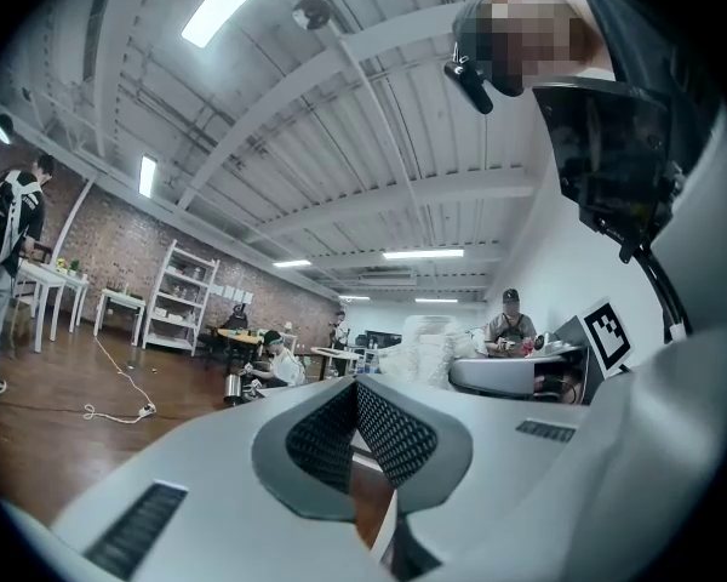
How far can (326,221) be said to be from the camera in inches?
103.39

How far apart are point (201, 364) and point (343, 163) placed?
3.853 m

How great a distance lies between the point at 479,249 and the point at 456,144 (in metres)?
2.131

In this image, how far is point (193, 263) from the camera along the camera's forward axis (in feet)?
9.442

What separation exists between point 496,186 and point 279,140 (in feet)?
7.887

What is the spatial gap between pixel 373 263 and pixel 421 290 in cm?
194.8

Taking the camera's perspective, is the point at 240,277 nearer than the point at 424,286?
Yes

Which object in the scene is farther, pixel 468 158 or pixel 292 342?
pixel 292 342

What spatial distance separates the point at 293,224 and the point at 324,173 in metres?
1.101

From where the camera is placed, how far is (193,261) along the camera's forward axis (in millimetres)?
2728

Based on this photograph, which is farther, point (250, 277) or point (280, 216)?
point (250, 277)

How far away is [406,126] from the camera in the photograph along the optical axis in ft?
4.424

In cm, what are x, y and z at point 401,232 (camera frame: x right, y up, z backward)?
(68.4, 104.5, -312.0)

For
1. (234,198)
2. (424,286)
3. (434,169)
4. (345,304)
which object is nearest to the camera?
(434,169)

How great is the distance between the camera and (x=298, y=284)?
5.550m

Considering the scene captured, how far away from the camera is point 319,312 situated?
5485 mm

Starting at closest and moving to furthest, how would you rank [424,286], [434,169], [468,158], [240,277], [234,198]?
[468,158] < [434,169] < [234,198] < [240,277] < [424,286]

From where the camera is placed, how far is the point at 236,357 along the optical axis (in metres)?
3.282

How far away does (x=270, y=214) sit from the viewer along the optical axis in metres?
3.039

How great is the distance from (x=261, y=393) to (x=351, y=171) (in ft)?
7.598

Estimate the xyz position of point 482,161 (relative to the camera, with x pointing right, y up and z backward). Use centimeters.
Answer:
(130.2, 137.5, -151.2)

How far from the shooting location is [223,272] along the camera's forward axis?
3.664 meters

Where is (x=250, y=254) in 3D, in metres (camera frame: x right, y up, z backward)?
(-2.925, 0.942, -4.185)
